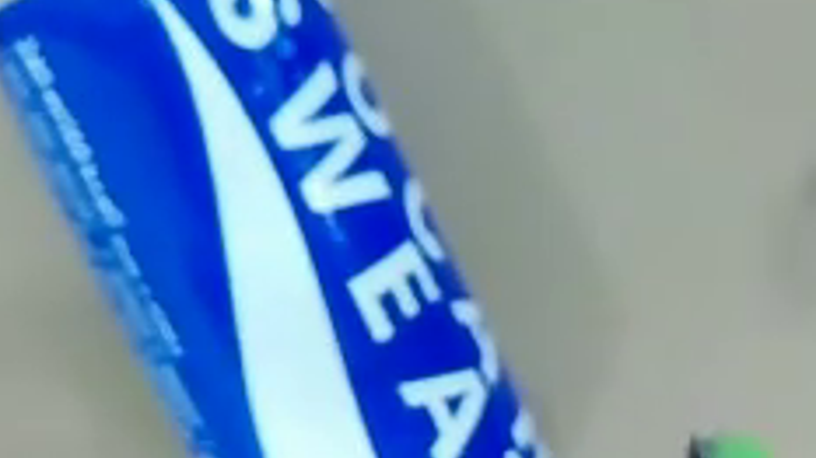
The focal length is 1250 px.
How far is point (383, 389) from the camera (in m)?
0.179
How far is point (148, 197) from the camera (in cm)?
17.6
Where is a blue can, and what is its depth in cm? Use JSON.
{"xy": [239, 197], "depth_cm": 17.6}
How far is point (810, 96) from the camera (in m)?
0.247
